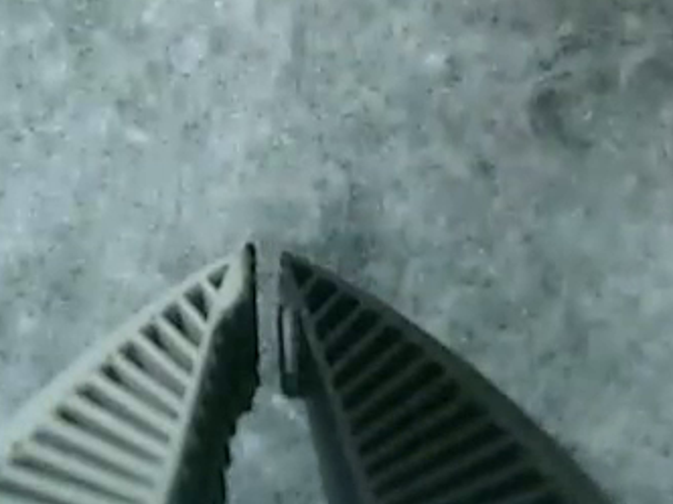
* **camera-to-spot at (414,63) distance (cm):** 14.9
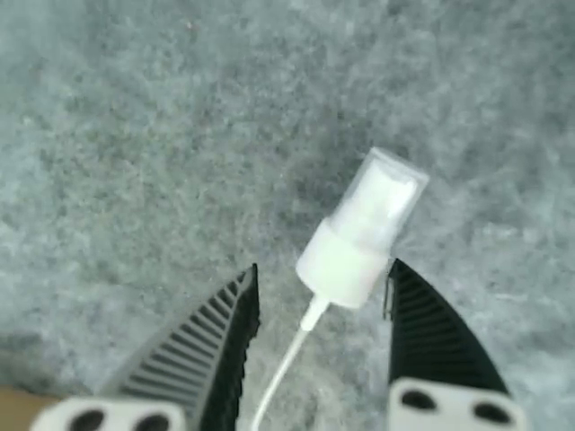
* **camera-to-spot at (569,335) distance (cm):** 15.8
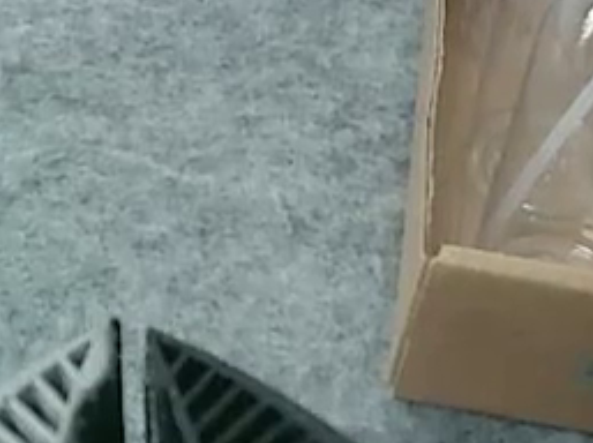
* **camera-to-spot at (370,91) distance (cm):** 32.5
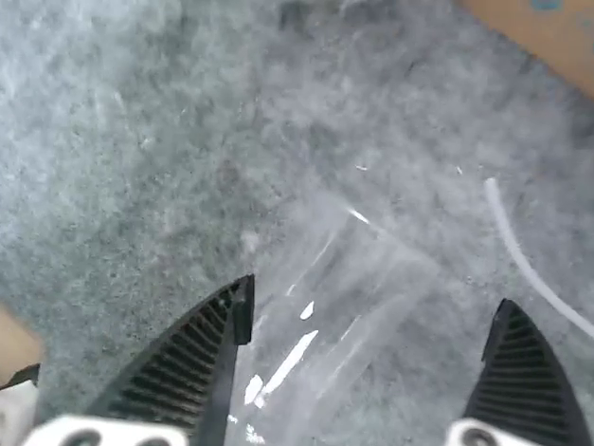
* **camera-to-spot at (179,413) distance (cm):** 8.6
